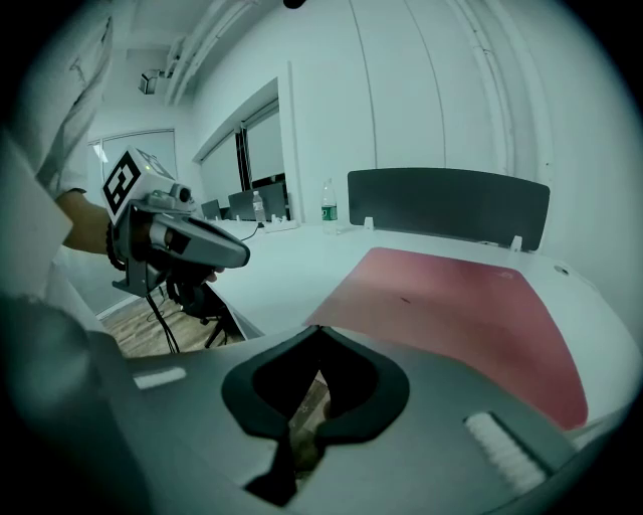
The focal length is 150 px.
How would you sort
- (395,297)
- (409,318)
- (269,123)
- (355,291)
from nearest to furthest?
(409,318) < (395,297) < (355,291) < (269,123)

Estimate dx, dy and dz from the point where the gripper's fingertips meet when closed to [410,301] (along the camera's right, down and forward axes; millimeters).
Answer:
(159, 28, 128)

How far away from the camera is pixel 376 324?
0.668 ft

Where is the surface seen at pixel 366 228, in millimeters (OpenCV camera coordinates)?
(192, -110, 645)

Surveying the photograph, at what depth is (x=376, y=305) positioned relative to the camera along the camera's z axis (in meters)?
0.239

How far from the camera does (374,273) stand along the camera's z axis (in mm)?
329

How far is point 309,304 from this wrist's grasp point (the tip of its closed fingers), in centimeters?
15.8

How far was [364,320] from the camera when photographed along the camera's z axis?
0.702ft

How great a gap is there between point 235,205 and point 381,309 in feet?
4.699

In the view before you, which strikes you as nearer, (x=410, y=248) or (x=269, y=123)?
(x=410, y=248)

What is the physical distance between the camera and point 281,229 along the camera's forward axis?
0.780m

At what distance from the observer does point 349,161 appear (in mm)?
676

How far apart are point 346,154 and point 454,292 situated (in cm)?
72.7

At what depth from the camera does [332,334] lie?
95 mm

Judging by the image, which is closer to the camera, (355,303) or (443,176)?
(355,303)

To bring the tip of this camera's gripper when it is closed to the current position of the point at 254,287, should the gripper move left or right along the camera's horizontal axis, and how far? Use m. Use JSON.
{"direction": "left", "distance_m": 0.144}

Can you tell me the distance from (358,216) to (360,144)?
1.162 ft

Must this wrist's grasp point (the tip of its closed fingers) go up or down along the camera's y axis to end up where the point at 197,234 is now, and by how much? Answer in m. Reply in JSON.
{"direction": "up", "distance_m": 0.071}

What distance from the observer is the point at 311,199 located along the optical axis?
875 mm

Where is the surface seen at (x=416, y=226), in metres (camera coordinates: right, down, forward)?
(0.365, -0.106, 0.530)

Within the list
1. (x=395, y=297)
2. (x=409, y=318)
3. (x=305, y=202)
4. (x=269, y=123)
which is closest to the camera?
(x=409, y=318)

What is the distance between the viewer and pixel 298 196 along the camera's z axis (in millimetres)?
900

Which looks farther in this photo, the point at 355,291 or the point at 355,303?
the point at 355,291

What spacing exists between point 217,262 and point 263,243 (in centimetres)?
49.2

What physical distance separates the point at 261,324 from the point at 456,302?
0.333 m

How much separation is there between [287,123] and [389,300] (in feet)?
3.431

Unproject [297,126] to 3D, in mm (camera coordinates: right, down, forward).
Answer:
(-143, -750, 731)
